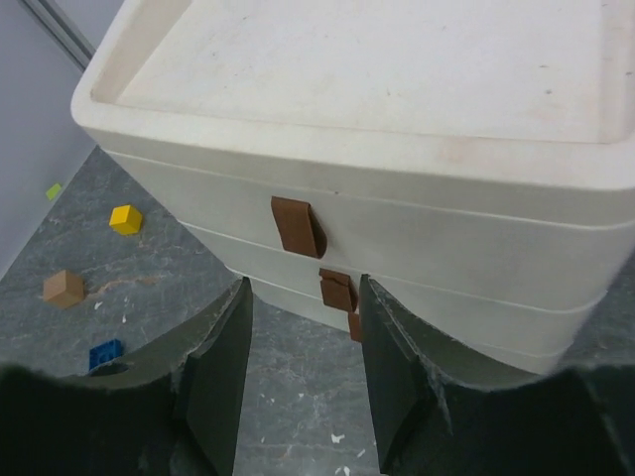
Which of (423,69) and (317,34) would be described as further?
(317,34)

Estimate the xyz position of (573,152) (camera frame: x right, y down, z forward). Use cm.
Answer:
(7.6, -2.5, 12.8)

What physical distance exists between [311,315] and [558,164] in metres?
0.285

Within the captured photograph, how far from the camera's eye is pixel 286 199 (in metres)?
0.193

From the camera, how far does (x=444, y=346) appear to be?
8.8 cm

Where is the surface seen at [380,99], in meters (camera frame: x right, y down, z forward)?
(0.026, -0.057, 0.176)

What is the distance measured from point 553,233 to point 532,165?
29mm

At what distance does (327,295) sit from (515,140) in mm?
159

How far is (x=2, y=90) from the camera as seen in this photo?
586 mm

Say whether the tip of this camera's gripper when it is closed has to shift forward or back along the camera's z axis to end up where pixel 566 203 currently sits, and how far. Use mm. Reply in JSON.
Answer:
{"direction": "back", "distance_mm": 19}

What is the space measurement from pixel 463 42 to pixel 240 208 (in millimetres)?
130

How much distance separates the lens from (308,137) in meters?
0.162

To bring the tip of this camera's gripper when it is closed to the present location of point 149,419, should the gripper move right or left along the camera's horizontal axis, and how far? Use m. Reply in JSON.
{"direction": "left", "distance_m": 0.017}

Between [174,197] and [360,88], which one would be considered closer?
[360,88]

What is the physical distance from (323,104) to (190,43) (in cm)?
10.8

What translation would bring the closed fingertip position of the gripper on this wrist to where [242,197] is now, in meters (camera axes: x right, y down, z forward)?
(-0.033, -0.037, 0.062)

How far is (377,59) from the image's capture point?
18.9cm

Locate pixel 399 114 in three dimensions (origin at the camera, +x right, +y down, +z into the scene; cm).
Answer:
(3.2, -4.8, 16.9)

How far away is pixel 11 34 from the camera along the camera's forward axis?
22.91 inches

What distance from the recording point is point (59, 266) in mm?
538

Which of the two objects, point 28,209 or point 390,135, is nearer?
point 390,135

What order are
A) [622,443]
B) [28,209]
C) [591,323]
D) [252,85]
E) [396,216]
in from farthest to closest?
1. [28,209]
2. [591,323]
3. [252,85]
4. [396,216]
5. [622,443]

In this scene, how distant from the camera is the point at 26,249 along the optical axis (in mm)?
574

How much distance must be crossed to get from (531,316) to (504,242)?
0.233 feet

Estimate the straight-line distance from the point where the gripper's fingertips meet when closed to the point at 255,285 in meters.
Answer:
0.233

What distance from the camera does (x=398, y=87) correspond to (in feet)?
0.580

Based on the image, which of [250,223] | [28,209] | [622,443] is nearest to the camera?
[622,443]
